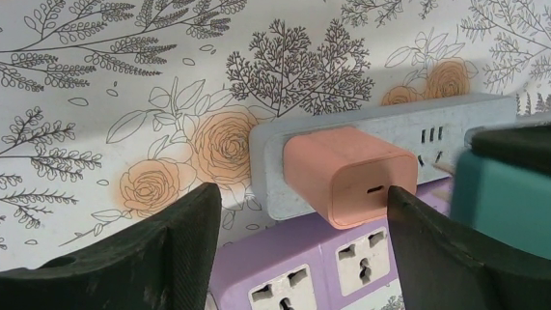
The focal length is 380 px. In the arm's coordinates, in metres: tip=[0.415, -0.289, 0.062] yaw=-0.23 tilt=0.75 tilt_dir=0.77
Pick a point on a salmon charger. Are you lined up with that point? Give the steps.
Salmon charger: at (336, 173)
Going straight down, the gripper lands at: (301, 192)
Error right in the image ≈ 0.006 m
Error up in the image ≈ 0.012 m
Image right, in the arm's axes = (cos(yaw), sin(yaw)) = (cos(-0.23), sin(-0.23)) = (0.974, -0.228)
Image up, in the arm's axes = (-sin(yaw), cos(yaw)) = (0.228, 0.974)
Move = error right × image right + error up × image up = 0.006 × (0.974, -0.228) + 0.012 × (0.228, 0.974) = (0.009, 0.010) m
New position = tip + move = (0.415, -0.289) + (0.009, 0.010) = (0.424, -0.279) m
Distance to move = √(0.009² + 0.010²) = 0.013 m
Lined up (within 0.02 m)? 0.013 < 0.02, so yes
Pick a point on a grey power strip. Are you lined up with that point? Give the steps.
Grey power strip: at (476, 120)
Going straight down, the gripper lands at: (301, 192)
Error right in the image ≈ 0.131 m
Error up in the image ≈ 0.012 m
Image right, in the arm's axes = (cos(yaw), sin(yaw)) = (cos(-0.23), sin(-0.23)) = (0.974, -0.228)
Image up, in the arm's axes = (-sin(yaw), cos(yaw)) = (0.228, 0.974)
Move = error right × image right + error up × image up = 0.131 × (0.974, -0.228) + 0.012 × (0.228, 0.974) = (0.130, -0.018) m
New position = tip + move = (0.415, -0.289) + (0.130, -0.018) = (0.545, -0.307) m
Distance to move = √(0.130² + (-0.018)²) = 0.131 m
Lined up (within 0.02 m)? 0.131 ≥ 0.02, so no
